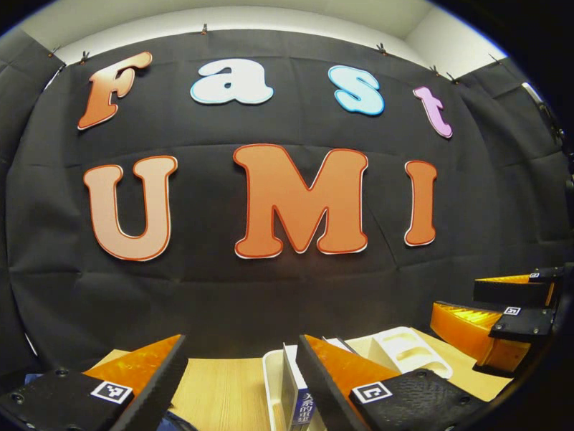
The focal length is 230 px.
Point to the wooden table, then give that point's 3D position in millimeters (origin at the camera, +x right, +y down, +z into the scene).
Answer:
(220, 398), at (-131, 504, 369)

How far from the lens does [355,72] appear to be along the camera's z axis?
0.63m

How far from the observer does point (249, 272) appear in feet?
1.79

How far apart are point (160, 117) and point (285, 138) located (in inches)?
13.70

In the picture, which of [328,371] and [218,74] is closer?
[328,371]

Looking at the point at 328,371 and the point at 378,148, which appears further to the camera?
the point at 378,148

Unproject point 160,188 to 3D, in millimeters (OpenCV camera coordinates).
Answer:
(-308, -80, 502)

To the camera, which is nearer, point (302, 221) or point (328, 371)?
point (328, 371)

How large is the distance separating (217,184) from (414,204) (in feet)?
1.86

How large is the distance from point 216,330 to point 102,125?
2.584 ft

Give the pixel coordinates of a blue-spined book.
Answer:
(300, 407)

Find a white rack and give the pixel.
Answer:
(273, 398)

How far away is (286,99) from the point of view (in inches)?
22.55

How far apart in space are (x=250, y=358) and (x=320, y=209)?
0.54 meters

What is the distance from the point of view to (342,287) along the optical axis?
0.59m

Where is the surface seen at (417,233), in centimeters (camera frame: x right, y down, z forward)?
(40.3, 5.2, 61.9)

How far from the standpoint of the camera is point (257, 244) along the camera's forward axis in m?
0.54

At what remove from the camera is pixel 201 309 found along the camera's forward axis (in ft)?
1.76

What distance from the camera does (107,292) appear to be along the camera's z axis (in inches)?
19.37

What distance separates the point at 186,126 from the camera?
52.0 cm
